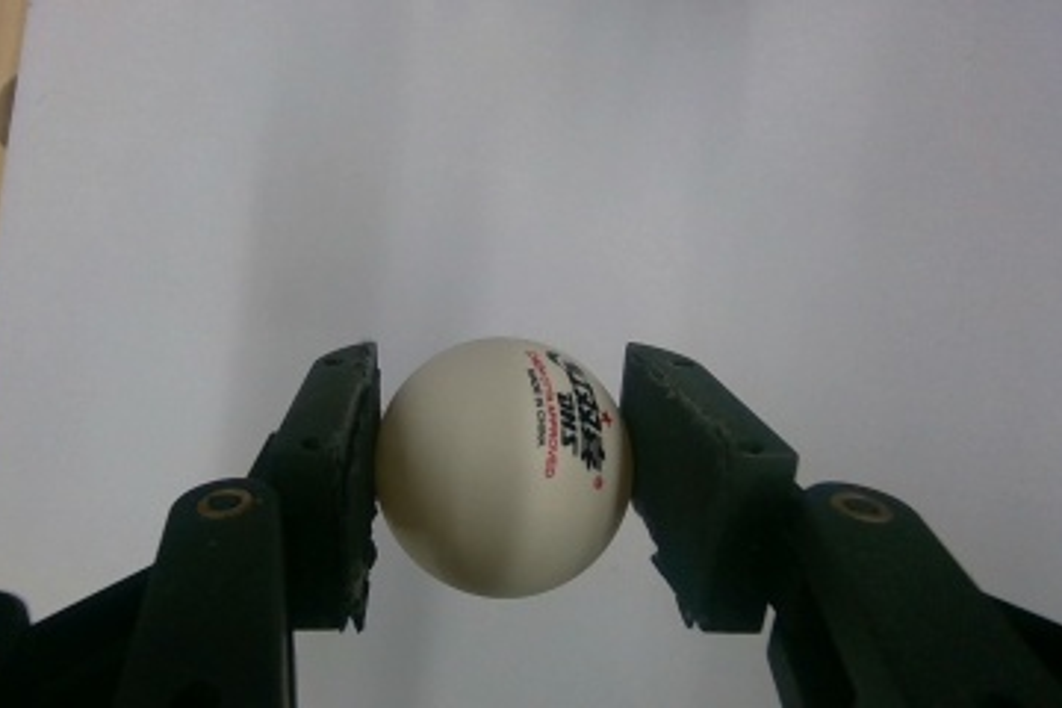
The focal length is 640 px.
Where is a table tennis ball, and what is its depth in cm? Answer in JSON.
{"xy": [502, 467], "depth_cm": 7.4}
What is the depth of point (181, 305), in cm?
31.9
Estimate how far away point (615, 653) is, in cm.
26.3
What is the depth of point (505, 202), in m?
0.29
